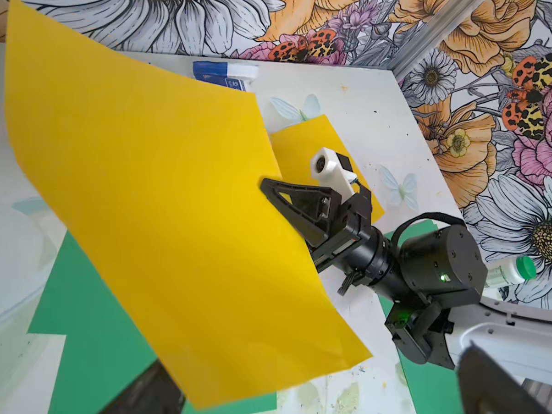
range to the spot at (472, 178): 67.6 cm
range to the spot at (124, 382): 32.9 cm
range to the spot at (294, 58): 60.9 cm
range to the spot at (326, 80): 61.4 cm
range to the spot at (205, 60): 50.7 cm
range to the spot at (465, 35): 61.9 cm
